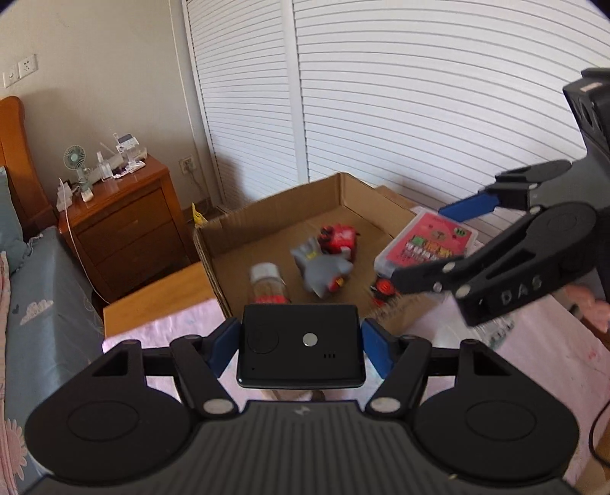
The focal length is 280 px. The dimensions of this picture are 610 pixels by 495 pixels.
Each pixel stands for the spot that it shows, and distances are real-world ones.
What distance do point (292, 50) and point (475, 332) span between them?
74.3 cm

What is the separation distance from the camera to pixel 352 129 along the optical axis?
2.067 ft

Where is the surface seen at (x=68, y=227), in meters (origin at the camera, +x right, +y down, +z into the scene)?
(-0.808, -0.097, 0.734)

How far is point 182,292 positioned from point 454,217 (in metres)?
0.352

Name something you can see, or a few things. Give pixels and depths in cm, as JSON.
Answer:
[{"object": "bench", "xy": [153, 301], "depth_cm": 36.8}]

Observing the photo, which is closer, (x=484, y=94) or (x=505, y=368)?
(x=505, y=368)

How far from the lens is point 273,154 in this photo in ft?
3.195

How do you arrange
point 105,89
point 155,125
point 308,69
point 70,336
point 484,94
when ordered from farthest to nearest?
point 155,125 → point 105,89 → point 308,69 → point 70,336 → point 484,94

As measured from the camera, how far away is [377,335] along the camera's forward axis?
0.115 meters

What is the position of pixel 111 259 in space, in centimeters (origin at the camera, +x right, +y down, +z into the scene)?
(-73.2, 1.6, 92.3)

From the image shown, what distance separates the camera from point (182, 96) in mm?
1167

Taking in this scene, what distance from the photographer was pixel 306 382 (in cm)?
12.0

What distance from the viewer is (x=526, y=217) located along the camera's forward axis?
11.8 cm

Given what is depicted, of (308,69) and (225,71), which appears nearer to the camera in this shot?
(308,69)

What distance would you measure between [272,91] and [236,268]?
665 mm

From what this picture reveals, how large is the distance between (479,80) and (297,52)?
46.8cm

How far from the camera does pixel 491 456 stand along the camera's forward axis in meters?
0.036

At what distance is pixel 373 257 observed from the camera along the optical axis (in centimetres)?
37.2
